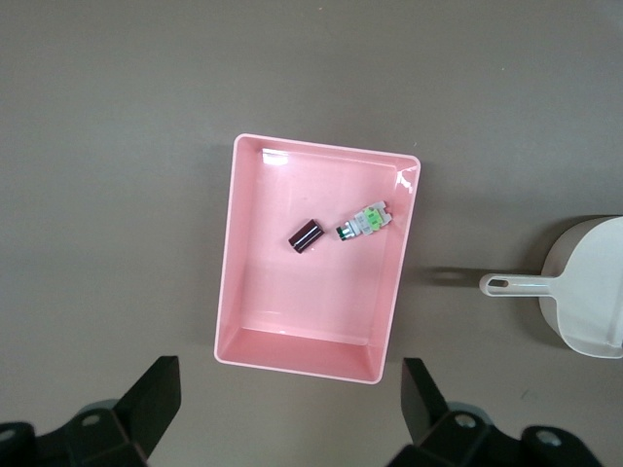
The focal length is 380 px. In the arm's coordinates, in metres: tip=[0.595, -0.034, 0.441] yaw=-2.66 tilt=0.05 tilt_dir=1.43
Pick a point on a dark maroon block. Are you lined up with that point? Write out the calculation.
Dark maroon block: at (307, 236)
Where the gripper would land: (317, 240)
Gap right in the image ≈ -0.015 m
Gap up in the image ≈ 0.009 m
Image right, in the arm's axes = (cos(yaw), sin(yaw)) = (cos(-2.66), sin(-2.66)) = (-0.886, -0.463)
Image up, in the arm's axes = (-sin(yaw), cos(yaw)) = (0.463, -0.886)
Move = gap right × image right + gap up × image up = -0.015 × (-0.886, -0.463) + 0.009 × (0.463, -0.886) = (0.017, -0.001) m
New position = tip + move = (0.595, -0.034) + (0.017, -0.001) = (0.612, -0.035) m
Length of the move = √(0.017² + (-0.001)²) = 0.017 m
Lined up (within 0.02 m)? 0.017 < 0.02, so yes
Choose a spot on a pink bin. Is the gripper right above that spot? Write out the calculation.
Pink bin: at (226, 253)
Where the gripper would land: (317, 240)
Gap right in the image ≈ -0.121 m
Gap up in the image ≈ -0.002 m
Image right, in the arm's axes = (cos(yaw), sin(yaw)) = (cos(-2.66), sin(-2.66)) = (-0.886, -0.463)
Image up, in the arm's axes = (-sin(yaw), cos(yaw)) = (0.463, -0.886)
Move = gap right × image right + gap up × image up = -0.121 × (-0.886, -0.463) + (-0.002) × (0.463, -0.886) = (0.106, 0.058) m
New position = tip + move = (0.595, -0.034) + (0.106, 0.058) = (0.701, 0.024) m
Length of the move = √(0.106² + 0.058²) = 0.121 m
Lined up (within 0.02 m)? 0.121 ≥ 0.02, so no
